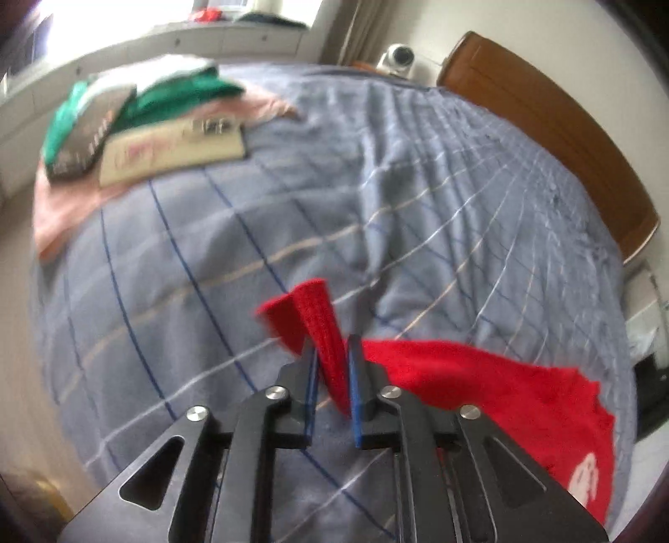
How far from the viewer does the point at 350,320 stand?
0.165 metres

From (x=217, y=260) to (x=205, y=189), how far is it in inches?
2.90

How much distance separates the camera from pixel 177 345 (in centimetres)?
12.1

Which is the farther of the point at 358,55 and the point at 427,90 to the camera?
the point at 358,55

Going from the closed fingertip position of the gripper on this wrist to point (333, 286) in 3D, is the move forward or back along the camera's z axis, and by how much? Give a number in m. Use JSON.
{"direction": "forward", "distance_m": 0.045}

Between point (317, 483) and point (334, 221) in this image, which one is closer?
point (317, 483)

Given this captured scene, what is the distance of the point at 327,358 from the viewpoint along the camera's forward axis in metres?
0.102

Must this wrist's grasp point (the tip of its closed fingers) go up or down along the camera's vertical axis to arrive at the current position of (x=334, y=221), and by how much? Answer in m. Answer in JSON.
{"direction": "up", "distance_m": 0.081}

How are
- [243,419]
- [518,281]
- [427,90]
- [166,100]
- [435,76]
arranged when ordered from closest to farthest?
[243,419], [166,100], [518,281], [427,90], [435,76]

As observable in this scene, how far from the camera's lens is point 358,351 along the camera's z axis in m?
0.098

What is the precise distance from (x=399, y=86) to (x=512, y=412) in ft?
2.919

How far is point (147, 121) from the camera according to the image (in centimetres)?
19.1

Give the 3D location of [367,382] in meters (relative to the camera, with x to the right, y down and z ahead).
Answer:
(0.012, 0.035, 0.080)

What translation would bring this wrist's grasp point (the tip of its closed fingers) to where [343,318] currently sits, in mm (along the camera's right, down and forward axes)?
(7, -8, 33)

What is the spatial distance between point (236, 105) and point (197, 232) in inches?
7.91

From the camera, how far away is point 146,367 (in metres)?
0.107

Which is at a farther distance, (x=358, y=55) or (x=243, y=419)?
(x=358, y=55)

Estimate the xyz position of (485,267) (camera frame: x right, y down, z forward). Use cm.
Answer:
(17.3, -1.1, 25.6)

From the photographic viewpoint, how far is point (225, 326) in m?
0.139

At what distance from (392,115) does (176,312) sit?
47.9cm

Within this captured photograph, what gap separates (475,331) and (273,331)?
0.575 ft

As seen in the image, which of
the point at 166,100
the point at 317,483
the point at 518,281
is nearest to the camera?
the point at 317,483

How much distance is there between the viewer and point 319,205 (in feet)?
0.700

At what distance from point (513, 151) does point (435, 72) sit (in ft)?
3.114

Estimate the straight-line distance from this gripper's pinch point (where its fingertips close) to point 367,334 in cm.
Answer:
4.1

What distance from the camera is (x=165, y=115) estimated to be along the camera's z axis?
7.92 inches

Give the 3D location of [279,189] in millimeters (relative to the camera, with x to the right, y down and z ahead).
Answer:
(-45, -74, 207)
